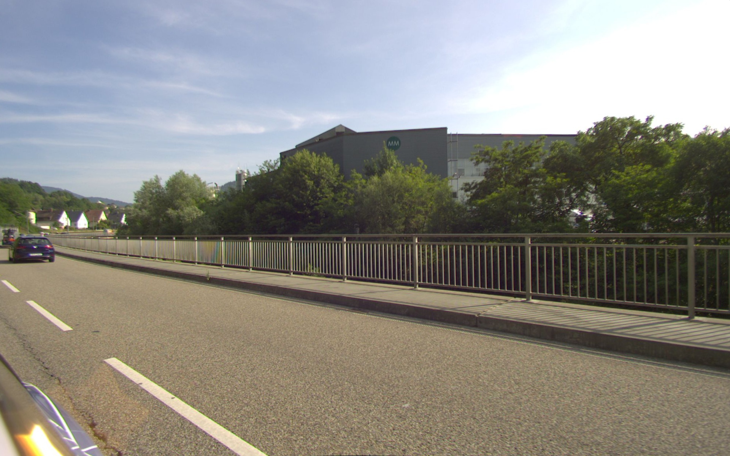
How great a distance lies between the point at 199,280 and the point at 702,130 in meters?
29.5

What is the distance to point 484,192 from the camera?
3176 centimetres

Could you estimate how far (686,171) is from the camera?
22296mm

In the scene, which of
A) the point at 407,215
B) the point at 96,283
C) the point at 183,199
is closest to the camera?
the point at 96,283

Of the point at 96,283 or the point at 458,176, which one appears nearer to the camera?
the point at 96,283

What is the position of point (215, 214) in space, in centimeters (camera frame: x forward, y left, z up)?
(5351, 2035, 172)

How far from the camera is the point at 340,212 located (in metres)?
40.0

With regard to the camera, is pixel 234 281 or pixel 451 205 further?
pixel 451 205

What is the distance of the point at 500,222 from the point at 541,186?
19.9 feet

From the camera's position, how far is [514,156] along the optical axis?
31.9m

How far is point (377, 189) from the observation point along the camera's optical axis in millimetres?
36515

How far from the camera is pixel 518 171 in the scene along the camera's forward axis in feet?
99.5

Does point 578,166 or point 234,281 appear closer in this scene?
point 234,281

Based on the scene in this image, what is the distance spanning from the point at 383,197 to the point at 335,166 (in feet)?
54.0

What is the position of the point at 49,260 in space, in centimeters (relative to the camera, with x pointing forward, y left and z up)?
(1964, 1602, -172)

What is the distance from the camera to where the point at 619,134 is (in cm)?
3060

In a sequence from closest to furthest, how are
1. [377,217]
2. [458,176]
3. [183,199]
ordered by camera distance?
1. [377,217]
2. [458,176]
3. [183,199]

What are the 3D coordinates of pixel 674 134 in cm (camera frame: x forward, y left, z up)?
(2782, -2312, 655)

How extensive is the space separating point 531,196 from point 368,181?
2217 cm

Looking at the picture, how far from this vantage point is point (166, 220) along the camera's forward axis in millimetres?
66256

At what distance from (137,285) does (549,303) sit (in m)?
27.9

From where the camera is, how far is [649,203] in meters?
27.3

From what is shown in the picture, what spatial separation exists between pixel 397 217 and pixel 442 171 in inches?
765
